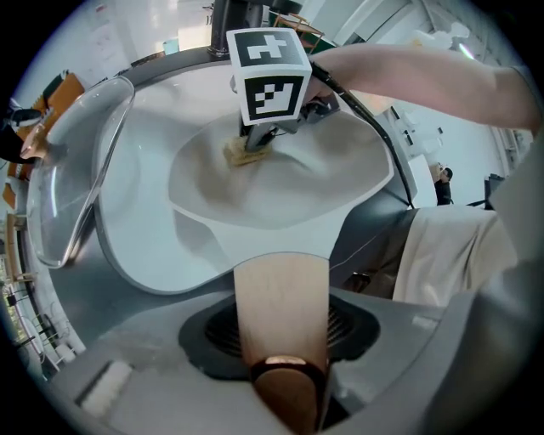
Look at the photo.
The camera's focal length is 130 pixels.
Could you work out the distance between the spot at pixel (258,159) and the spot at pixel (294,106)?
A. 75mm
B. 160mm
B
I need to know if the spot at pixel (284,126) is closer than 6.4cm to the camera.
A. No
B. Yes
A
